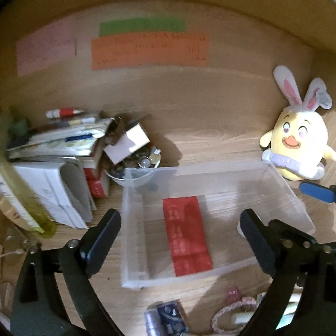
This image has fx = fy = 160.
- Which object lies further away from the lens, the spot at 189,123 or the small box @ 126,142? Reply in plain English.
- My answer is the spot at 189,123.
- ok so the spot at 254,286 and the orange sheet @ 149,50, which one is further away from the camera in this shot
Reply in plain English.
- The orange sheet @ 149,50 lies farther out.
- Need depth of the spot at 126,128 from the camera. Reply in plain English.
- It's roughly 24.2 cm from the lens.
